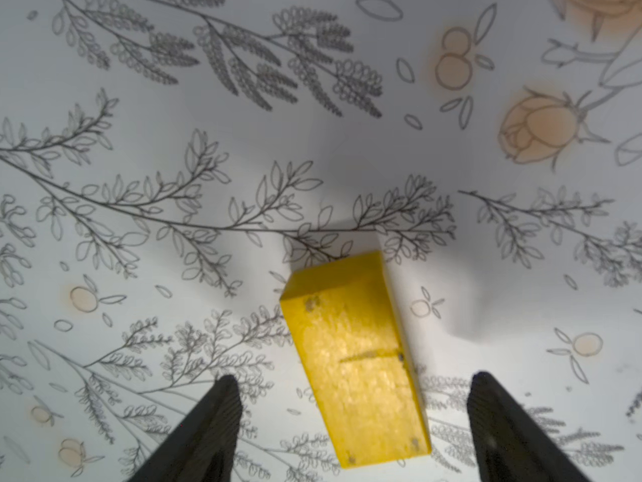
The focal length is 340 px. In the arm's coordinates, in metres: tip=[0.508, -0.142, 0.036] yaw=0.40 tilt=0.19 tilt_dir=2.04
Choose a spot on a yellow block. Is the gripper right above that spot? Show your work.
Yellow block: at (348, 340)
Going straight down, the gripper lands at: (351, 386)
Error right in the picture ~ -0.001 m
Error up in the picture ~ 0.015 m
Picture right, in the arm's axes = (cos(yaw), sin(yaw)) = (cos(0.40), sin(0.40)) = (0.921, 0.389)
Picture up, in the arm's axes = (-sin(yaw), cos(yaw)) = (-0.389, 0.921)
Move = error right * picture right + error up * picture up = -0.001 * (0.921, 0.389) + 0.015 * (-0.389, 0.921) = (-0.007, 0.013) m
New position = tip + move = (0.508, -0.142) + (-0.007, 0.013) = (0.501, -0.129) m
Distance to move = sqrt((-0.007)**2 + 0.013**2) = 0.015 m
Lined up (within 0.02 m)? 0.015 < 0.02, so yes
